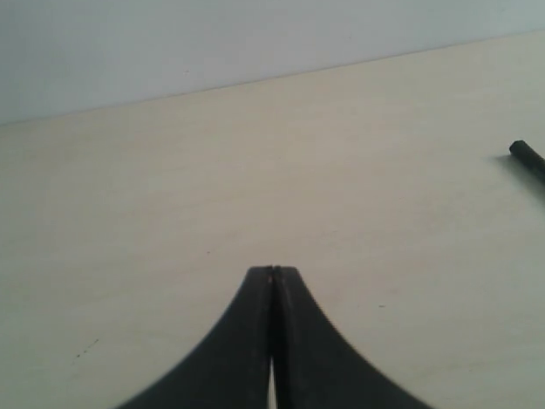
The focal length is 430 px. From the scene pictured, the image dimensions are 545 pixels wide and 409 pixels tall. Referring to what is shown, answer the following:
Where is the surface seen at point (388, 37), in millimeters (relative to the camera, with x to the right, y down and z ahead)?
(178, -255, 651)

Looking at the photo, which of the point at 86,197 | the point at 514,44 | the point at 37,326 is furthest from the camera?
the point at 514,44

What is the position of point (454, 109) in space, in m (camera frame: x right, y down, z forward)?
(0.221, -0.116, 0.521)

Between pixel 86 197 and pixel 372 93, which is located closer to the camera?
pixel 86 197

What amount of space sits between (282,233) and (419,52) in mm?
449

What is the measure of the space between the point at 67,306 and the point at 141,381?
103 mm

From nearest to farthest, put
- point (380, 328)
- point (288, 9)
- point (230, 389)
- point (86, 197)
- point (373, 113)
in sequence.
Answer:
1. point (230, 389)
2. point (380, 328)
3. point (86, 197)
4. point (373, 113)
5. point (288, 9)

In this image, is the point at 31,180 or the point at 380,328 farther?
the point at 31,180

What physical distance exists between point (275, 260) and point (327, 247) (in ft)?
0.15

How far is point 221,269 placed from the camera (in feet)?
1.18

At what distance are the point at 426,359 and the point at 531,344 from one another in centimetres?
6.7

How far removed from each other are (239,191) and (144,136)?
0.19 metres

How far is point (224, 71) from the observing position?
2.105 feet

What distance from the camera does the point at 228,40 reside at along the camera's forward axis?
0.61 meters

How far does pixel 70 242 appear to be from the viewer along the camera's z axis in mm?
410

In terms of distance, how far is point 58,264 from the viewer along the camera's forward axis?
389 millimetres

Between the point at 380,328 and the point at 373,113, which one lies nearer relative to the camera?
the point at 380,328

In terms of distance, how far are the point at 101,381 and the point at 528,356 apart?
0.28m

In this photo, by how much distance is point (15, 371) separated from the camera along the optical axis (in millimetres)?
308

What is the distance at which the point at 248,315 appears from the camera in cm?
9.0

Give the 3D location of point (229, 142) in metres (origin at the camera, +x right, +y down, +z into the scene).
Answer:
(-0.052, -0.076, 0.522)

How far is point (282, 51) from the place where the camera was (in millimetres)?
636

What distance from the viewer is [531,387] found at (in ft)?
0.85
